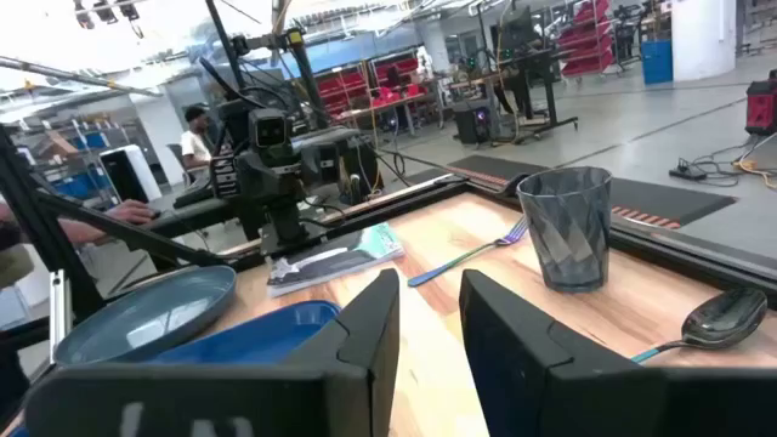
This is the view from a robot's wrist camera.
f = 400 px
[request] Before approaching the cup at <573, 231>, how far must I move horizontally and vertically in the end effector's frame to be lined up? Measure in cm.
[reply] right 16.1 centimetres, down 8.6 centimetres
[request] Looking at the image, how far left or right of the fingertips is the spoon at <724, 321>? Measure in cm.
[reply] right 24.4 centimetres
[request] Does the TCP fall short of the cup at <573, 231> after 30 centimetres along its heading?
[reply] no
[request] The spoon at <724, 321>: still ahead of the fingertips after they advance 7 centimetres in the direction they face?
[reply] yes
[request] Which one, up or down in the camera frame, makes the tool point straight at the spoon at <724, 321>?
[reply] down
